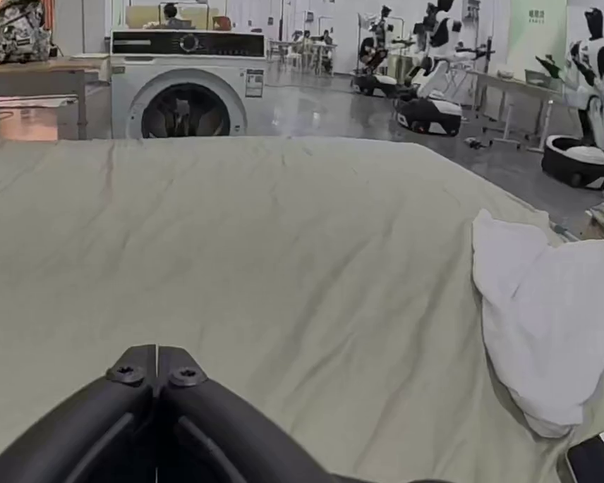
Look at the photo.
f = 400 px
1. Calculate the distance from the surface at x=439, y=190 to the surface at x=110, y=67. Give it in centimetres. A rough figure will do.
117 centimeters
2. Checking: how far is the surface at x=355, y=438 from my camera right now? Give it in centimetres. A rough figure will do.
30 centimeters
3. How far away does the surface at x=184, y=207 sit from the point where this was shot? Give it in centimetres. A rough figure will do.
58 centimeters
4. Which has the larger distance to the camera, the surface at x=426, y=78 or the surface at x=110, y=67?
The surface at x=426, y=78
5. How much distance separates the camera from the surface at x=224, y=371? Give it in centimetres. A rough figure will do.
33 centimeters
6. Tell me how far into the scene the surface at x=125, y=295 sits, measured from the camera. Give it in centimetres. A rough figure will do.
39 centimeters
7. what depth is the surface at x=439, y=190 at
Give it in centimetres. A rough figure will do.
80 centimeters
